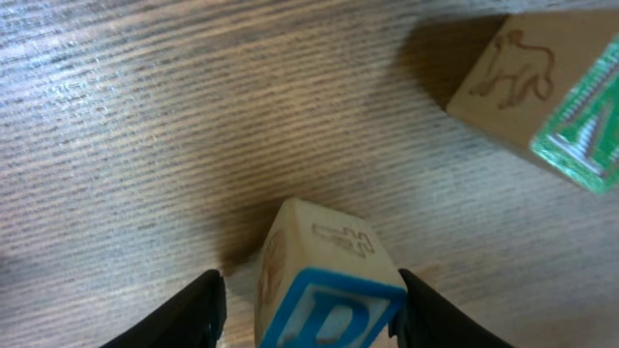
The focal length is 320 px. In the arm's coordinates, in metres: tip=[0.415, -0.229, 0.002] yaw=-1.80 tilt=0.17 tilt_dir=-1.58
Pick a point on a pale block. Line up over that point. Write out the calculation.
Pale block: pixel (332, 294)
Where the gripper would land: (308, 285)
Gap right in the picture ≈ 0.003 m
Gap up in the picture ≈ 0.015 m (measured parallel to the ground, though from here the point appears below the landing spot)
Picture right, in the arm's axes = (cos(yaw), sin(yaw)) = (cos(-1.80), sin(-1.80)) = (-0.227, -0.974)
Picture up, in the arm's axes = (-sin(yaw), cos(yaw)) = (0.974, -0.227)
Move = gap right × picture right + gap up × picture up = 0.003 × (-0.227, -0.974) + 0.015 × (0.974, -0.227) = (0.014, -0.006) m
Goal = tip + move = (0.415, -0.229) + (0.014, -0.006) = (0.429, -0.235) m
Length of the move = √(0.014² + (-0.006)²) = 0.015 m
Already lined up (within 0.02 m)? 0.015 < 0.02, so yes
